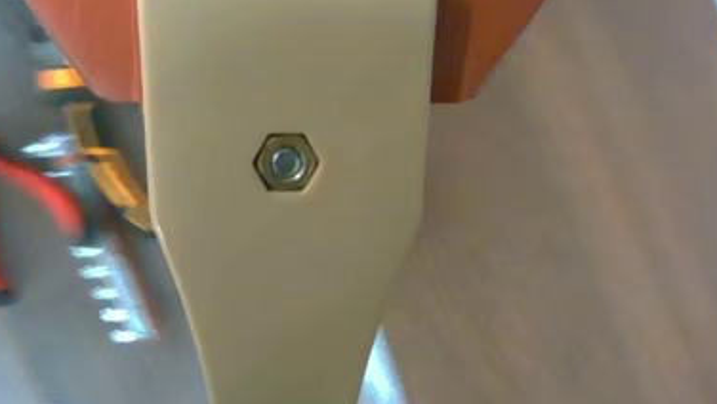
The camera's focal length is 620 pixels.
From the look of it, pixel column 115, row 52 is 2.7 inches from the camera.
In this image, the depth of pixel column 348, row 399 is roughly 3.2 inches.
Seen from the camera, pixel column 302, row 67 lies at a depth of 2.7 inches.
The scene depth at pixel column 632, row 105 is 16.0 inches.
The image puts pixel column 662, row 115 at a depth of 16.2 inches.
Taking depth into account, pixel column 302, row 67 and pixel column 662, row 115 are 15.6 inches apart.
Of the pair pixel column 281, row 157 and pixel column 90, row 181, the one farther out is pixel column 90, row 181.
